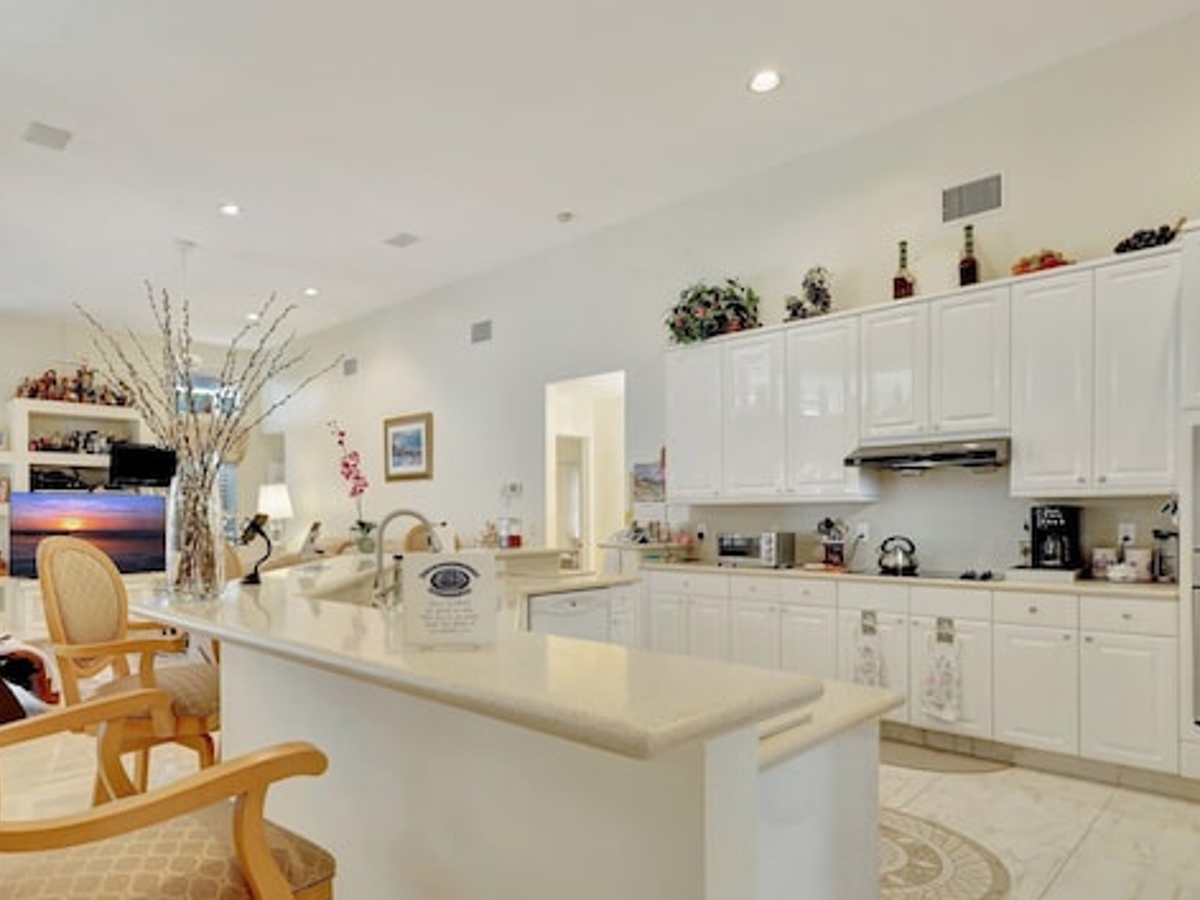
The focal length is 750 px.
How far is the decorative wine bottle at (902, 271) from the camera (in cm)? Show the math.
Edges: (903, 239), (902, 299)
Real size ≈ 34.0 cm
Size in pixels = √((903 - 902)² + (299 - 239)²) = 60 px
Distance from the camera = focal length · real size / size in pixels = 750 · 34.0 / 60 = 425.0 cm
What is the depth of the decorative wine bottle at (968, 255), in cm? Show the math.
Edges: (968, 223), (968, 286)
Real size ≈ 33.9 cm
Size in pixels = 286 - 223 = 63 px
Distance from the camera = focal length · real size / size in pixels = 750 · 33.9 / 63 = 403.6 cm
